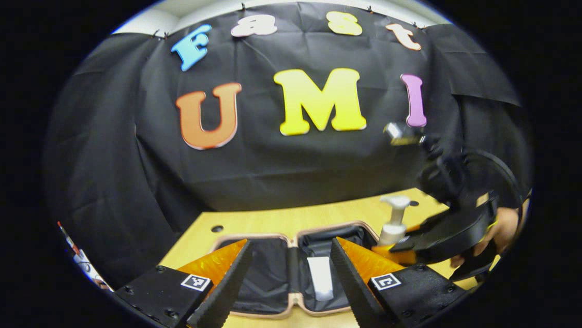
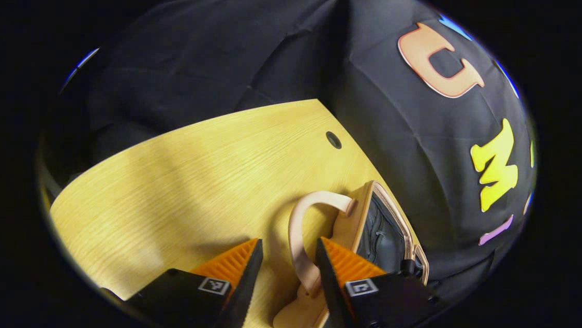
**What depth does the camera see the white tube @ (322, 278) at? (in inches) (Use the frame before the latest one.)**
11.1 in

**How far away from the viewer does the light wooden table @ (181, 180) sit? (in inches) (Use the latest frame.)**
5.4 in

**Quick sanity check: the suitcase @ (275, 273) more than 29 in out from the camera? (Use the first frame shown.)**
nope

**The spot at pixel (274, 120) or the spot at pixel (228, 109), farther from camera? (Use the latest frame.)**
the spot at pixel (228, 109)

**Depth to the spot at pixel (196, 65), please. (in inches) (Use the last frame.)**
14.3 in

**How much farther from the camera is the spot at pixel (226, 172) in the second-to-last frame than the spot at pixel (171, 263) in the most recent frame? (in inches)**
21.8 in

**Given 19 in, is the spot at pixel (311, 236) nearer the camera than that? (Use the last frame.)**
yep

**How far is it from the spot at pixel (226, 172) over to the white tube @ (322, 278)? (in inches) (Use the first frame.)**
21.6 in

